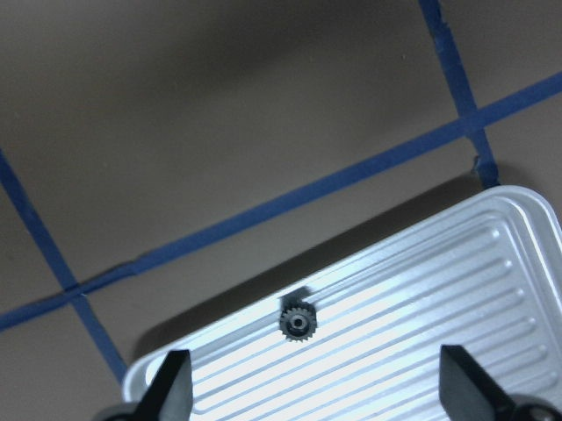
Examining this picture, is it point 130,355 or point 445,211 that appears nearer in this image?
point 445,211

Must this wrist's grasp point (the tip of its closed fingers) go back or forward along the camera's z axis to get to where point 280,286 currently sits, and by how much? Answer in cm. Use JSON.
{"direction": "forward", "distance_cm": 7.3}

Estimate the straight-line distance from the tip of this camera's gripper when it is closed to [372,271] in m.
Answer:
0.082

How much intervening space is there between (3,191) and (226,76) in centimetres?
14.0

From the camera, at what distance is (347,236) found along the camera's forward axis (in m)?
0.226

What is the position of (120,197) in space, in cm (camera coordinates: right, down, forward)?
(-8.9, -0.7, 22.4)

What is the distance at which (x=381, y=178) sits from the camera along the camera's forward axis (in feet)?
0.719

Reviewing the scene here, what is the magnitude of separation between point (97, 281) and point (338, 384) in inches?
6.05

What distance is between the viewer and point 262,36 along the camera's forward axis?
0.206 m

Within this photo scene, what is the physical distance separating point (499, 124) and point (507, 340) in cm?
12.4

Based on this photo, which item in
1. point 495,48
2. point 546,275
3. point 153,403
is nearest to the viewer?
point 153,403

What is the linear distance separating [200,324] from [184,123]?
11.6cm

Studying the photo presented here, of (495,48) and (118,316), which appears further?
(118,316)

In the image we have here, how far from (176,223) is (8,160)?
0.318ft

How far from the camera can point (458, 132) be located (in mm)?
213

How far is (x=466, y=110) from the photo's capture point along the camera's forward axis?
0.692 feet

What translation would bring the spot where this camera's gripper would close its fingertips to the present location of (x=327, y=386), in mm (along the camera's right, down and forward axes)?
(15, 48, 84)

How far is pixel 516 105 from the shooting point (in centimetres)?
21.0

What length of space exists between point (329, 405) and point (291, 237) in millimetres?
108

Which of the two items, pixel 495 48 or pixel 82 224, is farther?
pixel 82 224

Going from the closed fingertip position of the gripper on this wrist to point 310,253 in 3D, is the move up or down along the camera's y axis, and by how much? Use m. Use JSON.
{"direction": "up", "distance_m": 0.033}

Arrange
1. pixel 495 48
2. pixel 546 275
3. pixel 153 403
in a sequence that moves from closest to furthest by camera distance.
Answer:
pixel 153 403
pixel 495 48
pixel 546 275

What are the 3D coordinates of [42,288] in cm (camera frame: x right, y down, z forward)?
(-14.0, 4.5, 23.7)

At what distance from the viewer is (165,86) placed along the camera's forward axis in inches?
8.35

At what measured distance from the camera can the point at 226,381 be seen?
0.244 m

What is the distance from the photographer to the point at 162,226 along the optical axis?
22.7 centimetres

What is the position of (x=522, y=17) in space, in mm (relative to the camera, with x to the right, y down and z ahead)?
(119, -96, 201)
